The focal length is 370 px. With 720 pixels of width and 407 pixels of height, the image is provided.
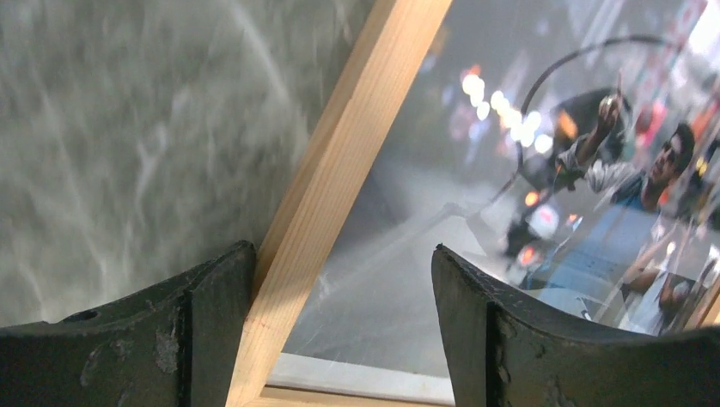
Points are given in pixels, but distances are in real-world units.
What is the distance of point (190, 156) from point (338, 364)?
0.129 metres

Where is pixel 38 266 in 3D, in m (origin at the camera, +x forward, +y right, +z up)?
(0.123, -0.109, -0.021)

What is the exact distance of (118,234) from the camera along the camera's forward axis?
13.1 centimetres

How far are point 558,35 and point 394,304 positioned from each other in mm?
159

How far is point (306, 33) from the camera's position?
0.140 m

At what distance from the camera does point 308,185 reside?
0.141 metres

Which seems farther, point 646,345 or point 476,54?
point 476,54

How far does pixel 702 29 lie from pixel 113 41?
0.999 ft

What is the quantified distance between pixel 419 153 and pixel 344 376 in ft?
0.411

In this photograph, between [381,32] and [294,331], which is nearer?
[381,32]

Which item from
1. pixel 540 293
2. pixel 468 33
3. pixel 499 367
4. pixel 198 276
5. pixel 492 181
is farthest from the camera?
pixel 540 293

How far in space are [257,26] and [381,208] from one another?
0.091 metres

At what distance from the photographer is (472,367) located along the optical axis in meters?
0.095

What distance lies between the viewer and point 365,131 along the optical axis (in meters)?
0.143

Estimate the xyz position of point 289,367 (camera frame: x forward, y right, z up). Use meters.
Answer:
(0.181, -0.034, -0.080)

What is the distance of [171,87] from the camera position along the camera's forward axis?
0.126 m

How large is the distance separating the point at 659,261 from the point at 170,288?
36.3cm

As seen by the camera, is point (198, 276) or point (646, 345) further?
point (198, 276)

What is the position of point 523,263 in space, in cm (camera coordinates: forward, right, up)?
(23.3, 10.3, -3.8)

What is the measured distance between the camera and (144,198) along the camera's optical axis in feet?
0.432

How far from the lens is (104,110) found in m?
0.120

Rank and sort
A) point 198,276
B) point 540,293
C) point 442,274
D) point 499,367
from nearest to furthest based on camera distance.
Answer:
point 499,367
point 198,276
point 442,274
point 540,293

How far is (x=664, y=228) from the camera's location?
0.971ft
